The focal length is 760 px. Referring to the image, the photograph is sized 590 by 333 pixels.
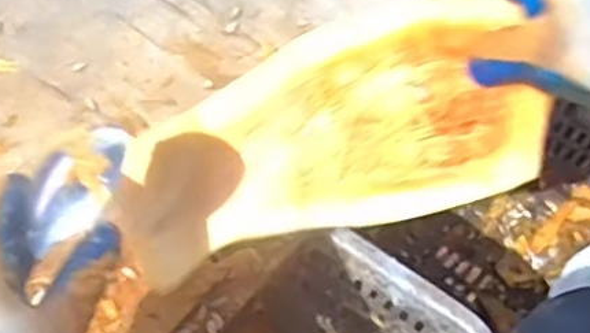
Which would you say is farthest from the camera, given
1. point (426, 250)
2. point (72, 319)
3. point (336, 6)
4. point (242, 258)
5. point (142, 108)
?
point (426, 250)

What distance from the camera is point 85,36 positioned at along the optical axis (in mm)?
699

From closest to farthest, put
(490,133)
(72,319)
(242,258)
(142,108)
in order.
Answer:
(72,319) < (490,133) < (242,258) < (142,108)

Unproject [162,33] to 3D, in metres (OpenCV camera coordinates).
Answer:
(-0.123, -0.123, 0.714)

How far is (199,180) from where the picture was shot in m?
0.492

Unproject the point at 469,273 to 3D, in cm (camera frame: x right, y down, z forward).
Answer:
(22.1, 13.5, 96.1)

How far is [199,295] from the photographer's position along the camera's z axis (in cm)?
57.4

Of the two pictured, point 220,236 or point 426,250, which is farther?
point 426,250

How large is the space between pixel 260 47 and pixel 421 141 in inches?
11.80

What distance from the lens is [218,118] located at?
483mm

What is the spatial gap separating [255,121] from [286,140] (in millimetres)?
23

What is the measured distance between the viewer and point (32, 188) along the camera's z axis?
15.85 inches

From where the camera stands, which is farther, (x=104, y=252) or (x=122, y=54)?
(x=122, y=54)

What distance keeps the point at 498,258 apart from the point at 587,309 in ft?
1.749

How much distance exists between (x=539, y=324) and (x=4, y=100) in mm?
463

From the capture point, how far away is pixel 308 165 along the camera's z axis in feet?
1.566

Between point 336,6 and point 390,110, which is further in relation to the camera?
point 336,6

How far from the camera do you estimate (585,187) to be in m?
1.045

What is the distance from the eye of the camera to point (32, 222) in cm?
38.3

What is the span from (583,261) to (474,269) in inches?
12.63

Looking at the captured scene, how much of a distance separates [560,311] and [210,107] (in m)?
0.251

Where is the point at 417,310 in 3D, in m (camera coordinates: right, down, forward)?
(0.106, 0.124, 0.656)

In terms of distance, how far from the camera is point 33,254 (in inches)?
14.70
